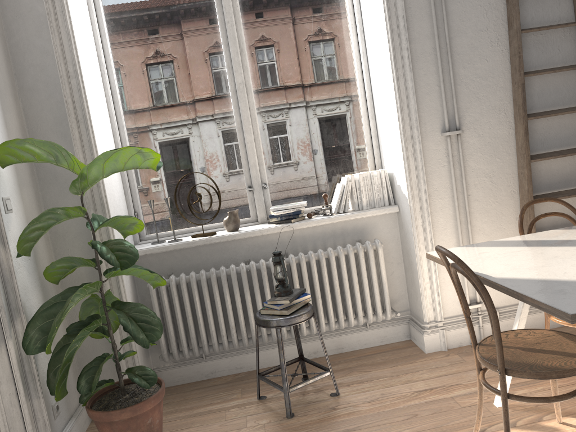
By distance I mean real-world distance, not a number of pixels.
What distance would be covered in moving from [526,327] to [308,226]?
1.56m

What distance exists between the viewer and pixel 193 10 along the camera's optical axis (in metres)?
3.33

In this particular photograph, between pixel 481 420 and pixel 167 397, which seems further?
pixel 167 397

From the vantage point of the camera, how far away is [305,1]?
3.40 m

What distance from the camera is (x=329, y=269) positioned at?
3.27m

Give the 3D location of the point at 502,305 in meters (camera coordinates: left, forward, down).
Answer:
(-1.39, 3.23, 0.55)

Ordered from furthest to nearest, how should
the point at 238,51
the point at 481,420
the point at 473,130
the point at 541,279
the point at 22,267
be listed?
1. the point at 238,51
2. the point at 473,130
3. the point at 22,267
4. the point at 481,420
5. the point at 541,279

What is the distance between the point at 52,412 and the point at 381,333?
206 centimetres

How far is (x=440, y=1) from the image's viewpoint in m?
2.99

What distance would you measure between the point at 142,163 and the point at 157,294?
104cm

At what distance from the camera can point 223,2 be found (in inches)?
130

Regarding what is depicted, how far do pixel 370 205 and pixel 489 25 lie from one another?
1320 millimetres

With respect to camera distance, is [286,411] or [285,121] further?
[285,121]

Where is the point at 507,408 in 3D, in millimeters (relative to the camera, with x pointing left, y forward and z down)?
(-831, 1892, 714)

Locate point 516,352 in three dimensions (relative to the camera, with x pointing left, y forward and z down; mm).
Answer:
(-915, 1996, 529)

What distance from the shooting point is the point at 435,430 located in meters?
2.33

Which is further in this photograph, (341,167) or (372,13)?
(341,167)

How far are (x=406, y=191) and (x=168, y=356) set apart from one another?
5.96ft

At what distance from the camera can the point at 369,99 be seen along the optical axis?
3.47 meters

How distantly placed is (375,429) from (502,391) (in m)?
0.75

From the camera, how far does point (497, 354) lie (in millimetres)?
1850

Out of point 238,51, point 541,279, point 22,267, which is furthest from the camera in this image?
point 238,51

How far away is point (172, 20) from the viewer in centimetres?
332
